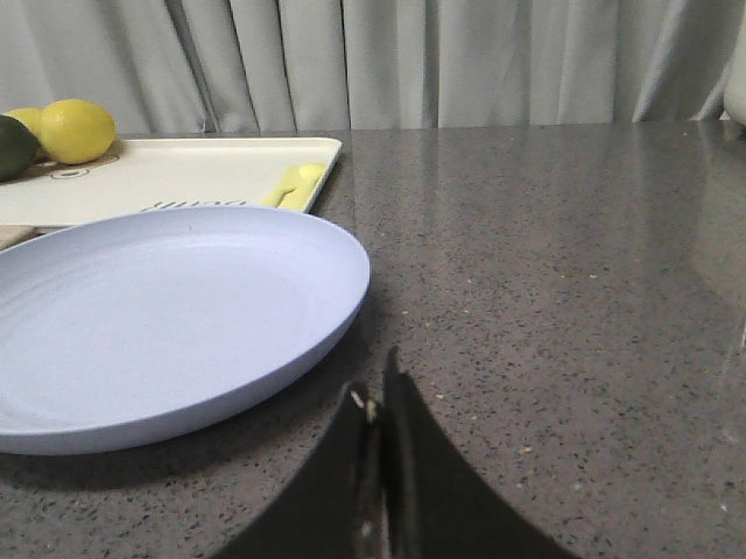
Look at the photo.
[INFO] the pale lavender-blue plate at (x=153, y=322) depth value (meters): 0.312
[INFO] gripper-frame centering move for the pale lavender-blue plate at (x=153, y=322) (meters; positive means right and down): -0.121, 0.067
